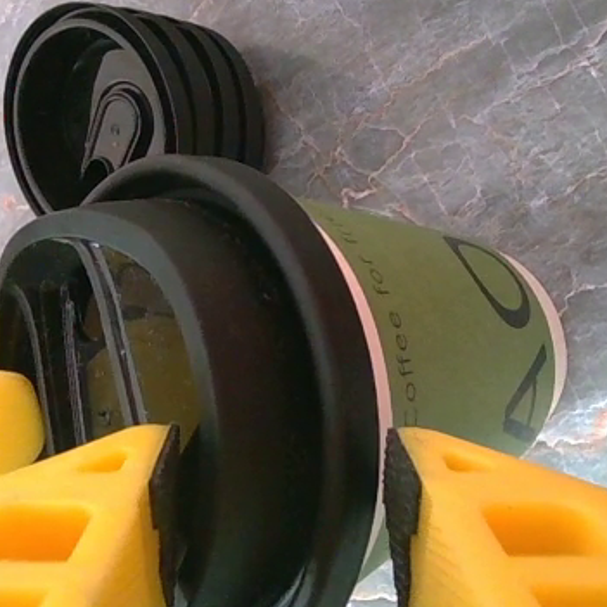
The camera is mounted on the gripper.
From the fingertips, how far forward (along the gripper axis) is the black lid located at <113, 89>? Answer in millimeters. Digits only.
175

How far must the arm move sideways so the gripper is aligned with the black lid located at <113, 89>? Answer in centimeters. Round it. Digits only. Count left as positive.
+6

